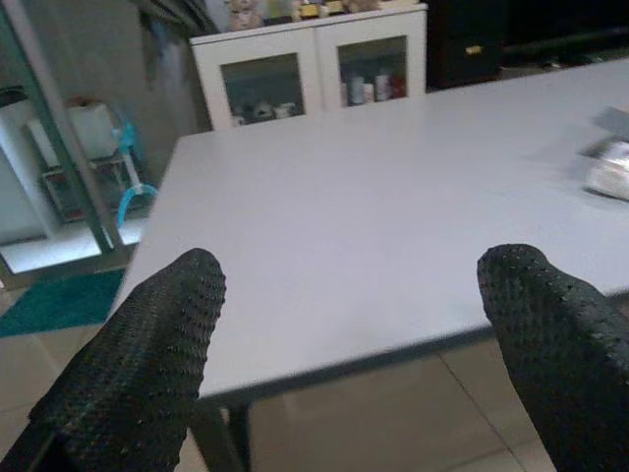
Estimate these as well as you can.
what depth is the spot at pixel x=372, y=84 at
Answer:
1238 millimeters.
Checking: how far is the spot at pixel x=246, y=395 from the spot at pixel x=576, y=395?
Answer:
209 millimeters.
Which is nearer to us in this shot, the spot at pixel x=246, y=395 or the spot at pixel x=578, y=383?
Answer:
The spot at pixel x=578, y=383.
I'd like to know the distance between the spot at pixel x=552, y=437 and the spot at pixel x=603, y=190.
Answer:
382 millimeters.
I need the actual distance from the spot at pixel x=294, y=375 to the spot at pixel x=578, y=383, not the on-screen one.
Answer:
195 millimeters.
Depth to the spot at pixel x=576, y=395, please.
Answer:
66 millimeters.
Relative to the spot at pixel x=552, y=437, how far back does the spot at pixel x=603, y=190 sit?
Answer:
299 millimeters.
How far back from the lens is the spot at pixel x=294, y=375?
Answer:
242 millimeters.
